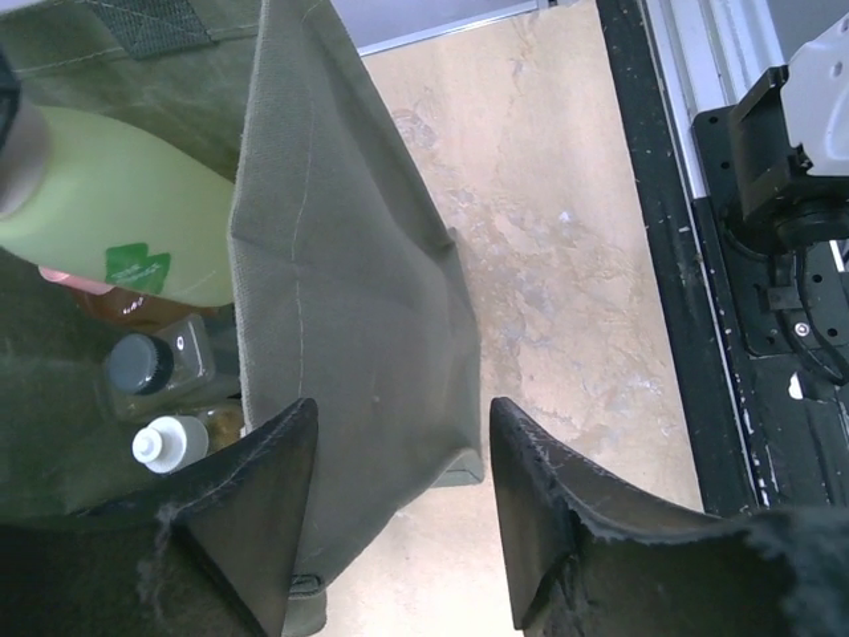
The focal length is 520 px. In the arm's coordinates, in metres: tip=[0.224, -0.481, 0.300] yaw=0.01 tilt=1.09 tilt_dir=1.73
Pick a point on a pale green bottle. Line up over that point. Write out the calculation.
Pale green bottle: pixel (120, 199)
Spot straight below the gripper: (511, 436)
Gap right in the picture ≈ -0.119 m
Gap up in the picture ≈ 0.084 m
Picture right, in the arm's axes = (cos(yaw), sin(yaw)) = (cos(0.01), sin(0.01)) = (1.000, 0.010)
Picture up, in the arm's axes = (-sin(yaw), cos(yaw)) = (-0.010, 1.000)
Move = gap right × picture right + gap up × picture up = -0.119 × (1.000, 0.010) + 0.084 × (-0.010, 1.000) = (-0.120, 0.083) m
Target = tip + move = (0.224, -0.481) + (-0.120, 0.083) = (0.104, -0.398) m
Length of the move = √((-0.120)² + 0.083²) = 0.146 m
Lined up to begin with (within 0.02 m)? 0.146 ≥ 0.02, so no
